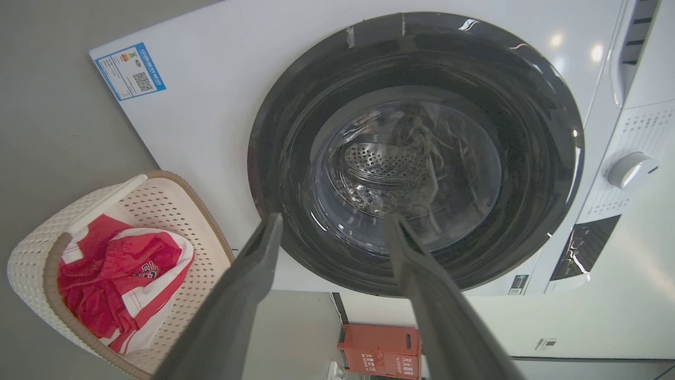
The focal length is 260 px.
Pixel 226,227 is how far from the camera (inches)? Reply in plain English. Looking through the camera, pixel 226,227 is about 23 inches away.
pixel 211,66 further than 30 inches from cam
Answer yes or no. no
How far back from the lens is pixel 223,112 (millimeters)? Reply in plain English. Pixel 223,112 appears at a camera distance of 440 millimeters.
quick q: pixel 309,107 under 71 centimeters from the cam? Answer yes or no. yes
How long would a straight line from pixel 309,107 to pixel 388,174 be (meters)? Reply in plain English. Pixel 388,174 lies at a distance from pixel 309,107 of about 0.19 meters.
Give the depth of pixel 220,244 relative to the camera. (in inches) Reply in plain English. The z-distance from the camera to pixel 220,244 is 19 inches.
